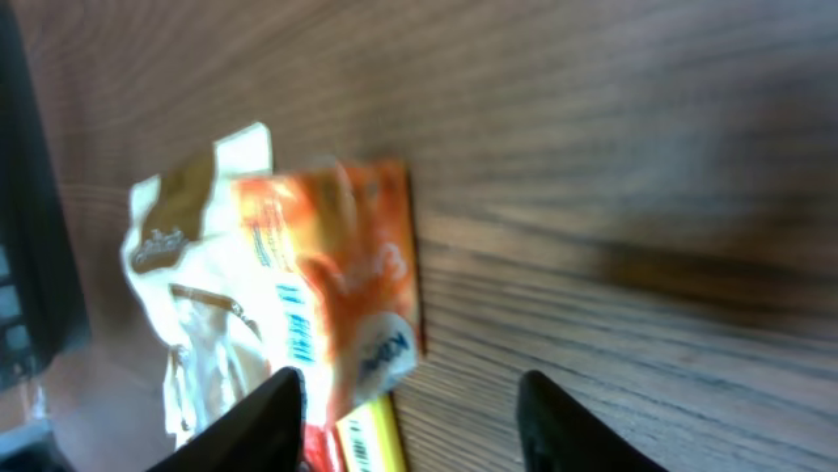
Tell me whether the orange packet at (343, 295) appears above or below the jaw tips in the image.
above
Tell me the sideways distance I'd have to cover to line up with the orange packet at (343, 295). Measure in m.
0.020 m to the left
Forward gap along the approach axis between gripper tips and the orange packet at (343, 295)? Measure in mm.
31 mm
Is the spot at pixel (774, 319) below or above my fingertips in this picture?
above
